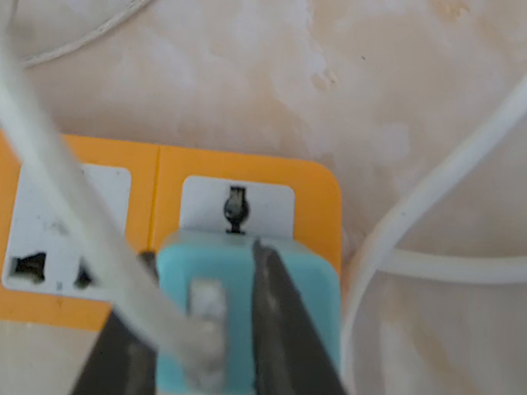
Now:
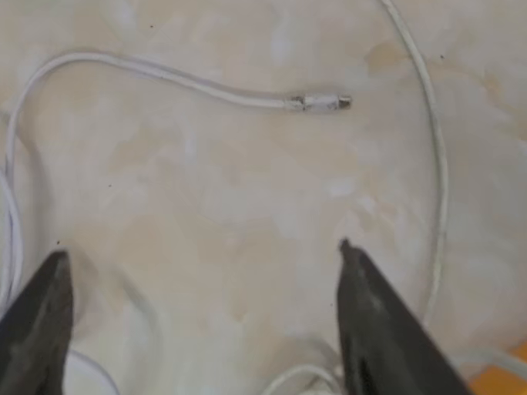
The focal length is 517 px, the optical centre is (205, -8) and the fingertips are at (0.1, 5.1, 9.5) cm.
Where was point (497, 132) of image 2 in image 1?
out of view
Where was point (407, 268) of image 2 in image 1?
[98, 9]
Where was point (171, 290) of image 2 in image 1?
out of view
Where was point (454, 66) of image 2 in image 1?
out of view
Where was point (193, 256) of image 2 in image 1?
out of view
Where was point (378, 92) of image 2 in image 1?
out of view
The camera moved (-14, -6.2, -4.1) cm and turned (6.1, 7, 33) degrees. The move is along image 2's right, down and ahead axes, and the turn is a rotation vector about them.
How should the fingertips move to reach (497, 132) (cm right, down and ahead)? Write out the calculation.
Match in image 1: out of view, so can't triangulate
Depth by eye ≈ 25.1 cm
Right of the camera ≈ 14.2 cm
Down from the camera ≈ 6.4 cm
From the fingertips = (right, down, depth) − fingertips = (14.2, 6.4, 25.1) − (0.1, 5.1, 9.5) = (14.1, 1.3, 15.6) cm
If I closed now, would that point be between the fingertips? no
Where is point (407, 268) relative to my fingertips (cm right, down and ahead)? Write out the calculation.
Match in image 1: (98, 9)
Lens distortion: small
Corrected for the turn = (98, 9) rotated by (-6.1, -7, -33) degrees = (75, 140)
Disparity in x = 75 − 407 = -332 px
Pixels from centre = 75 − 205 = -130 px
Depth = (focal length × move right − pixels from centre × move ahead) ÷ disparity = (517 × (-14) − (-130) × (-4.1)) ÷ (-332) = (-7238 − 533) ÷ (-332) = -7771 ÷ (-332) = 23.4 cm
Right of the camera ≈ 9.2 cm
Down from the camera ≈ 11.7 cm
From the fingertips = (right, down, depth) − fingertips = (9.2, 11.7, 23.4) − (0.1, 5.1, 9.5) = (9.1, 6.6, 13.9) cm
If I closed now, would that point be between the fingertips? no
